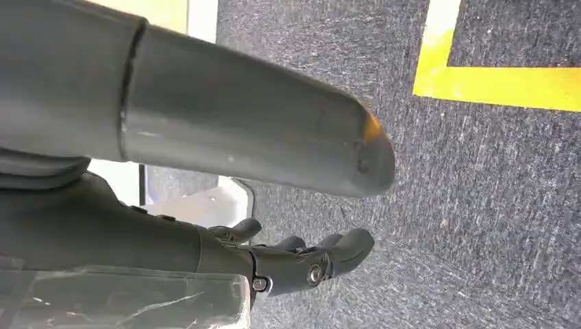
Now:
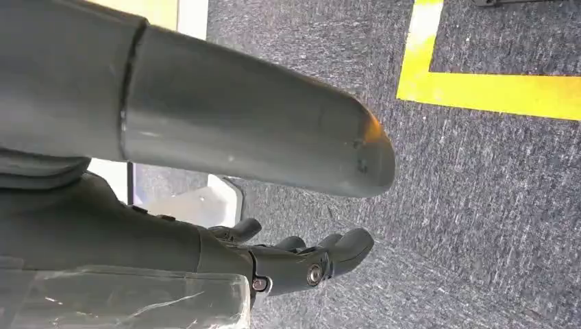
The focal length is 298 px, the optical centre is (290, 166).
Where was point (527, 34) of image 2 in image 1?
[556, 23]
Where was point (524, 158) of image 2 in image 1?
[552, 156]
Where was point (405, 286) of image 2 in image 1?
[423, 289]
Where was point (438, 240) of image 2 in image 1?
[457, 241]
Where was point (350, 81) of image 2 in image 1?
[363, 78]
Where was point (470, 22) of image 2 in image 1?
[492, 12]
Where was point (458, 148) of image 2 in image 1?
[479, 145]
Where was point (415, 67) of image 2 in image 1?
[432, 62]
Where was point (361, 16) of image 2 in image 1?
[374, 10]
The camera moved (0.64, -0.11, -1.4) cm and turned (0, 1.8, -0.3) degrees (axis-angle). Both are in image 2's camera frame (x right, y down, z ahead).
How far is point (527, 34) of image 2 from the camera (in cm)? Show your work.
In image 1: (556, 23)
Lens distortion: small
Corrected for the turn = (556, 23) rotated by (0, -1.8, 0.3) degrees = (540, 28)
Shift in x = 540 - 527 = 13 px
Pixels from centre = 540 - 290 = 250 px
Depth = (focal length * move right - pixels from centre * move ahead) / shift = (298 * 0.64 - 250 * (-1.4)) / 13 = (190.72 - (-350)) / 13 = 540.72 / 13 = 41.6 cm
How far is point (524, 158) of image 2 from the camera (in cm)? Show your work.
In image 1: (552, 156)
Lens distortion: small
Corrected for the turn = (552, 156) rotated by (0, -1.8, 0.3) degrees = (536, 158)
Shift in x = 536 - 524 = 12 px
Pixels from centre = 536 - 290 = 246 px
Depth = (focal length * move right - pixels from centre * move ahead) / shift = (298 * 0.64 - 246 * (-1.4)) / 12 = (190.72 - (-344.4)) / 12 = 535.12 / 12 = 44.6 cm
